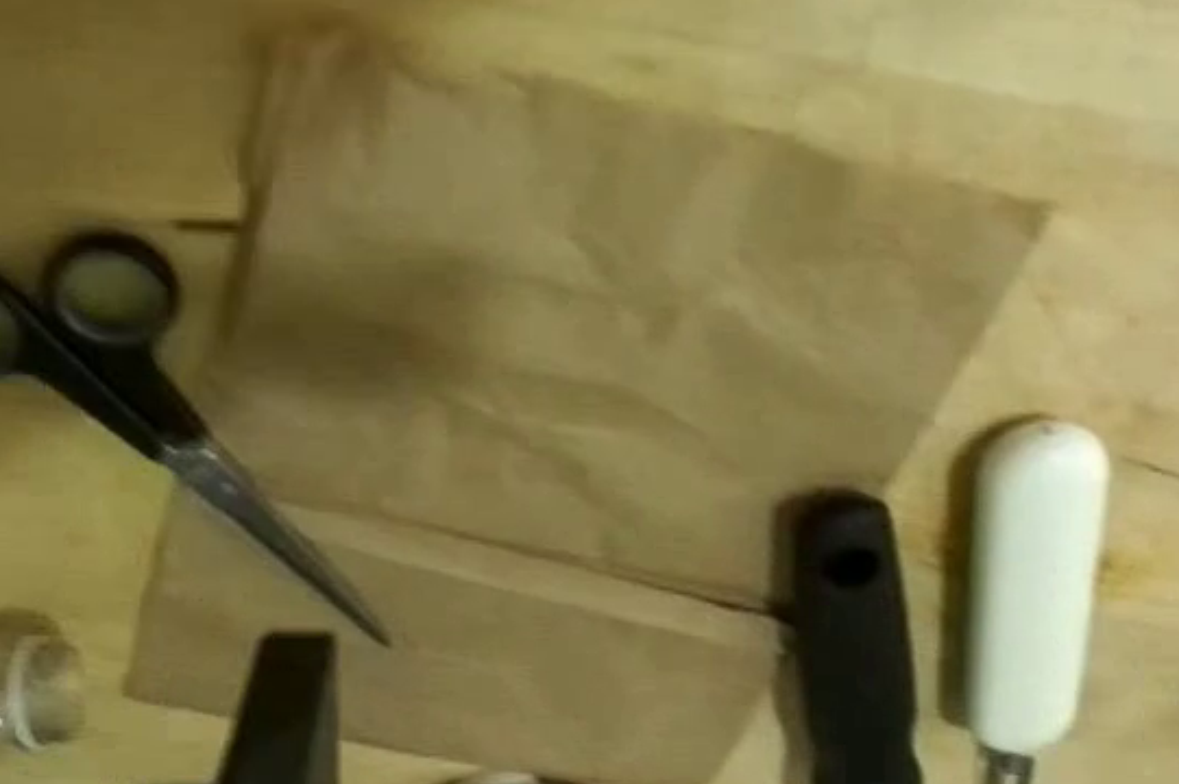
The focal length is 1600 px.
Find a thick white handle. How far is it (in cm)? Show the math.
Location: (1042, 467)
Edge pixels: (970, 581), (1093, 592)
Span in the image = sqrt((1093 - 970)^2 + (592 - 581)^2) = 123 px
True span ≈ 3.0 cm
Depth = focal length * true span / span in the image = 1600 * 3.0 / 123 = 39.0 cm
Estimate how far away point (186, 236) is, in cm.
34.1
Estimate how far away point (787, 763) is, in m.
0.462
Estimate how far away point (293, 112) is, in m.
0.318
